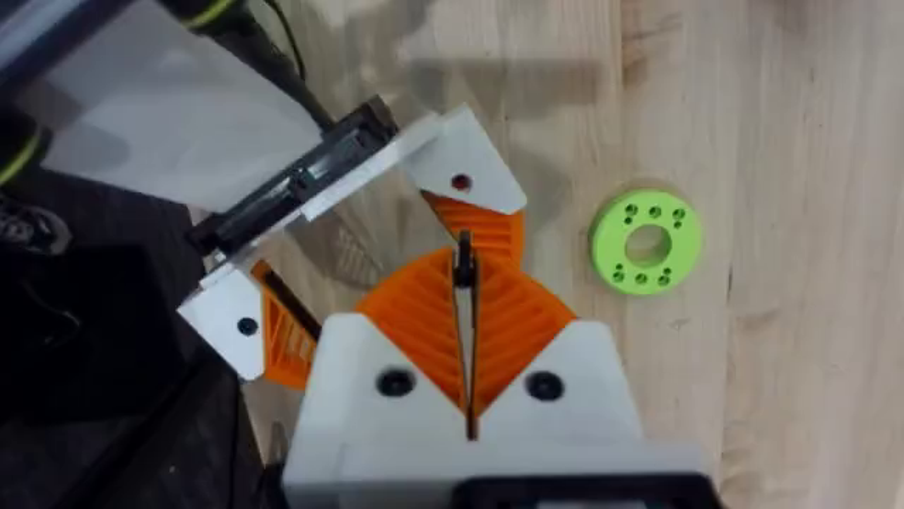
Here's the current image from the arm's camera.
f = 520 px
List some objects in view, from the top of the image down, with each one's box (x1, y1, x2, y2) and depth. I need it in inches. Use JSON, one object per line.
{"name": "green ring", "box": [0, 127, 42, 185], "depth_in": 4.9}
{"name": "green ring", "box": [590, 189, 702, 296], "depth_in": 16.2}

